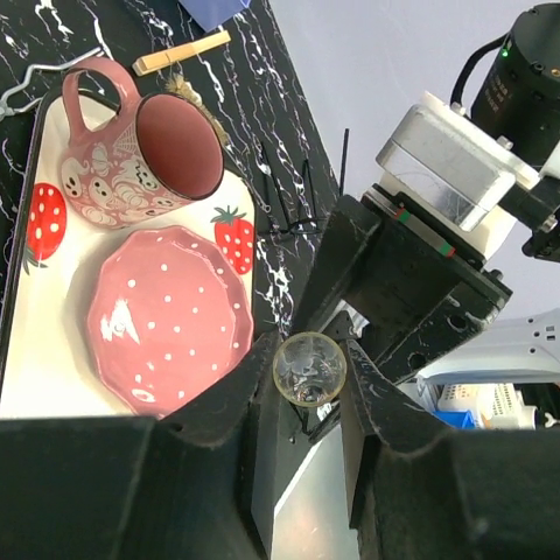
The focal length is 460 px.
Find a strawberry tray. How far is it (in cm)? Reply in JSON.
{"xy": [46, 376], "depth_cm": 35.9}
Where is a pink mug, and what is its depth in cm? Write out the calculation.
Position in the image: (152, 160)
Opposite edges: (106, 59), (158, 215)
Size in pixels = sqrt((158 - 106)^2 + (215 - 59)^2) = 164 px
True size: about 11.9 cm
Depth = focal length * true size / size in pixels = 460 * 11.9 / 164 = 33.4 cm
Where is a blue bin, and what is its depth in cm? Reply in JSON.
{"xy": [209, 18], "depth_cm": 55.7}
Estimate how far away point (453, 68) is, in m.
0.690
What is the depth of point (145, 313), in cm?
43.3
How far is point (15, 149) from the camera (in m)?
0.370
